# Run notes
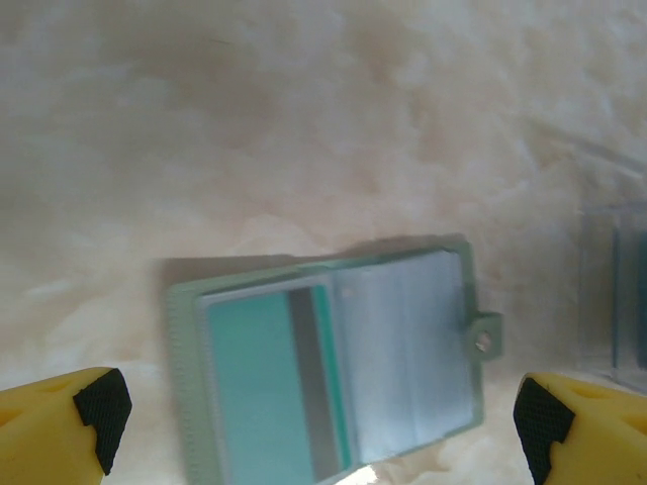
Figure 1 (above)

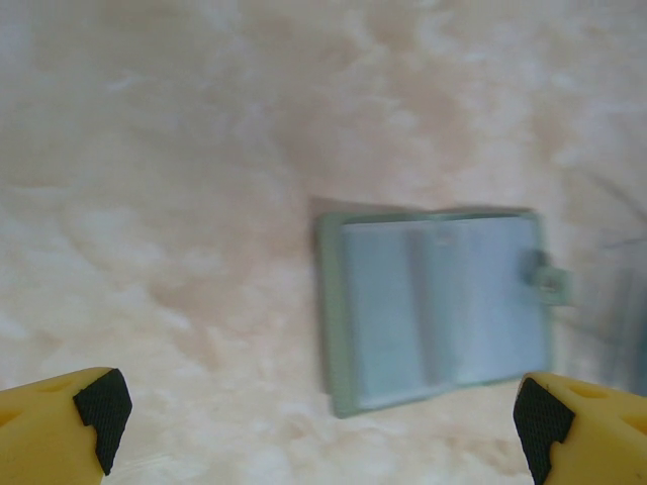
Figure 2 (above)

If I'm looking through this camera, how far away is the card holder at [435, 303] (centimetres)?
~22.1 centimetres
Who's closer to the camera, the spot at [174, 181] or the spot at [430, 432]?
the spot at [174, 181]
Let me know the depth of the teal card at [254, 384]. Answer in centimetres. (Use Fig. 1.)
~16.5 centimetres
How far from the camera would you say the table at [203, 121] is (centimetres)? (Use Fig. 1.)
~17.0 centimetres
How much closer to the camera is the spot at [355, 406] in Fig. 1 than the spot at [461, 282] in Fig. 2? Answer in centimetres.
4.6 centimetres
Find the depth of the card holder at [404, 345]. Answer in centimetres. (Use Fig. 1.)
~19.9 centimetres
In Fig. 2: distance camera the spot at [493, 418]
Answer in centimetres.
~24.0 centimetres
